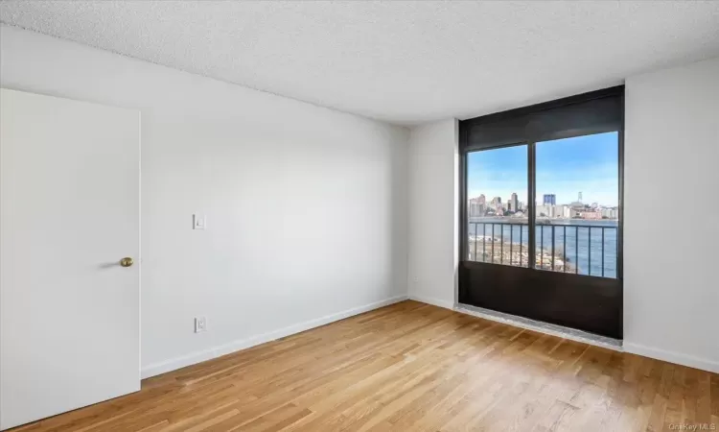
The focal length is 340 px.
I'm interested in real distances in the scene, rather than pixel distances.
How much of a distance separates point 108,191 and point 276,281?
1.66 metres

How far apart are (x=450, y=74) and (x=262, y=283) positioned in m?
2.61

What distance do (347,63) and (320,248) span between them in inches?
78.8

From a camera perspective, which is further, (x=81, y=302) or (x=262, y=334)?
(x=262, y=334)

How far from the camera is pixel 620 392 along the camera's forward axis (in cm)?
245

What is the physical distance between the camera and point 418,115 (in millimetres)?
4309

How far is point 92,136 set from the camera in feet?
7.66

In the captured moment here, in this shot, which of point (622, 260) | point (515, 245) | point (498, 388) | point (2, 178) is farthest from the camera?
point (515, 245)

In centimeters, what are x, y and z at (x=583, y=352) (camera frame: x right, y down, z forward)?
(205, 125, 314)

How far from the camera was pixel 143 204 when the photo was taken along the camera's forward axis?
2.66m

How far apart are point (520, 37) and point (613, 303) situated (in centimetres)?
268

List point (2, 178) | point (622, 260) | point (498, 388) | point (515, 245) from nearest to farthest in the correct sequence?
1. point (2, 178)
2. point (498, 388)
3. point (622, 260)
4. point (515, 245)

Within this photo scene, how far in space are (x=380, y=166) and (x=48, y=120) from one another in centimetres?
331

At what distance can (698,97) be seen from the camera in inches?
110

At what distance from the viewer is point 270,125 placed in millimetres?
3447

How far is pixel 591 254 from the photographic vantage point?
3678 mm

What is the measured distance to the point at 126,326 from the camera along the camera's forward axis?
2.45m

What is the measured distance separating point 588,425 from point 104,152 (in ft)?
11.8

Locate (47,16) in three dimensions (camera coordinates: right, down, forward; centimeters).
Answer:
(-191, -122, 210)

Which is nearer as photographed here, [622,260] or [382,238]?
[622,260]

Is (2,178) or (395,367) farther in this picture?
(395,367)

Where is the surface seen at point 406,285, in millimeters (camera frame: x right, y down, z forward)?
(694, 1017, 5020)

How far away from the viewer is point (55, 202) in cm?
221
